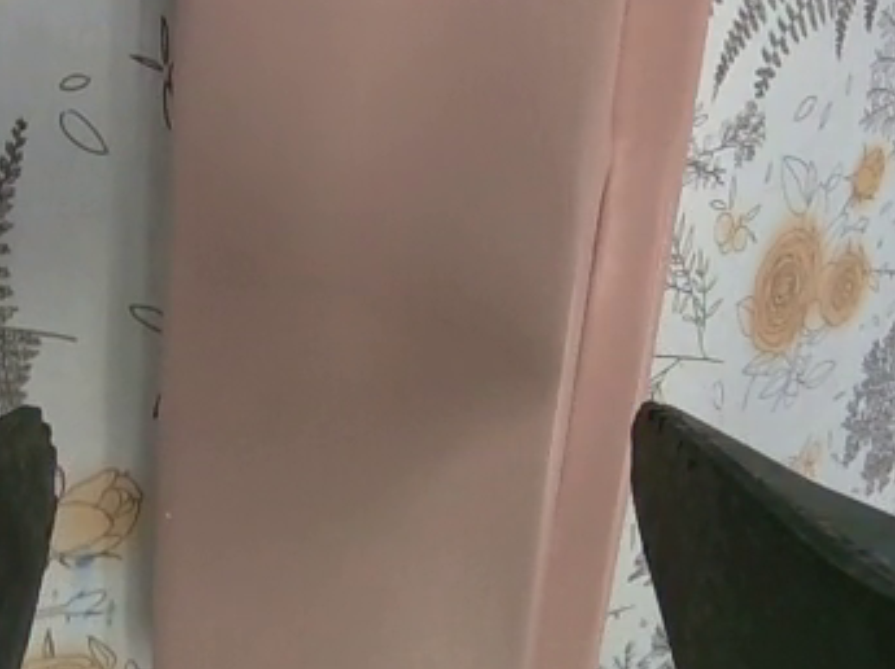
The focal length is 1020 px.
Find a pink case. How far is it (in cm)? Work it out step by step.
Location: (429, 167)
Endpoints: (172, 259), (655, 322)
Apparent size = √((655 − 172)² + (322 − 259)²) = 487 px
Real size ≈ 8.2 cm
Distance = focal length × real size ÷ apparent size = 1020 × 8.2 ÷ 487 = 17.2 cm
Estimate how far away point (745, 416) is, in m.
0.328
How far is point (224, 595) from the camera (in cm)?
17.9
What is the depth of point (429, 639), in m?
0.178
